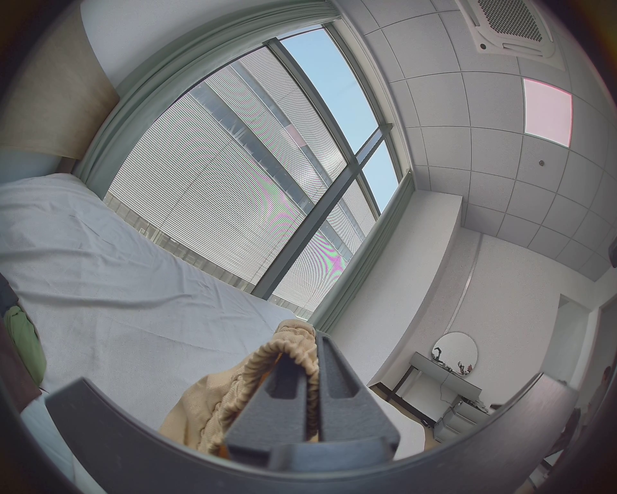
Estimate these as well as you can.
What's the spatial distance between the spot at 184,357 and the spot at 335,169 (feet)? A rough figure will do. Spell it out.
Six feet
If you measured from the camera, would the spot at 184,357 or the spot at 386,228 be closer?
The spot at 184,357
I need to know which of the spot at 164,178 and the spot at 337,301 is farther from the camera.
The spot at 337,301
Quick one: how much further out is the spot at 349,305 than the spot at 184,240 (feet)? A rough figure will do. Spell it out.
Four feet
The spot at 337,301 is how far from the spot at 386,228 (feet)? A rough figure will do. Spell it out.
Four feet
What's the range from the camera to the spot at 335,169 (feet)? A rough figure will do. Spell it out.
Five feet
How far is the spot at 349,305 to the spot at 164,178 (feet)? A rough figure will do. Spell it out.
Seven feet
